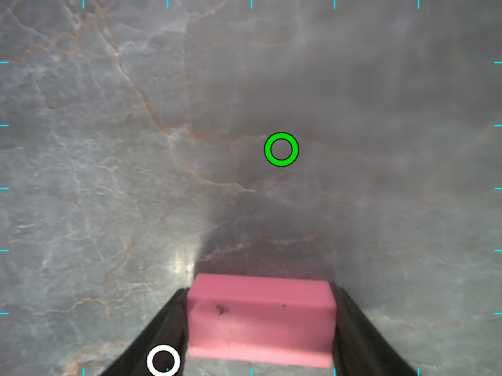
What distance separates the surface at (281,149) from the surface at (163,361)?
Just about 8.4 cm.

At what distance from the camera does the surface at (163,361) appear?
7.6 cm from the camera.

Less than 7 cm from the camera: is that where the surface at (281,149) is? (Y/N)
N

